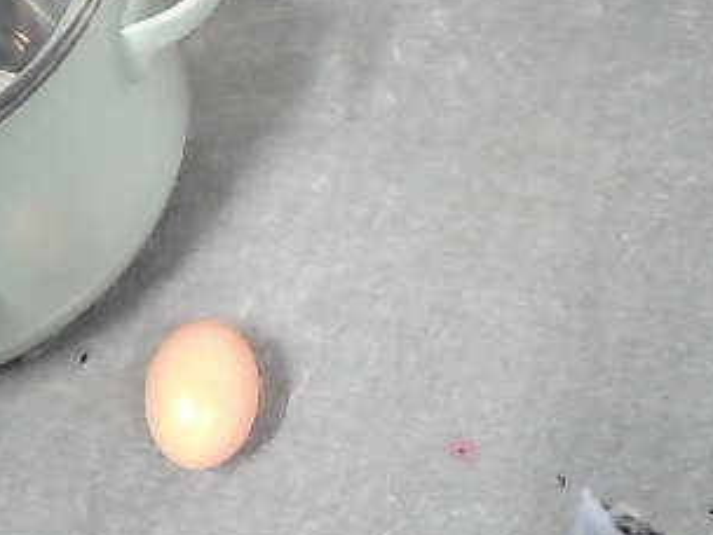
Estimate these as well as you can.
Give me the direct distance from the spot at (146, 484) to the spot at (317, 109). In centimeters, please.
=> 19.3 centimeters
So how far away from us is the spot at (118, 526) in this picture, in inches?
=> 15.4 inches
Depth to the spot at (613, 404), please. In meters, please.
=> 0.409 meters
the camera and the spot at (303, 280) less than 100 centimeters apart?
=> Yes
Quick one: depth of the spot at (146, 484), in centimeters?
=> 39.9 centimeters
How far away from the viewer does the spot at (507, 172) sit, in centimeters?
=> 46.8 centimeters
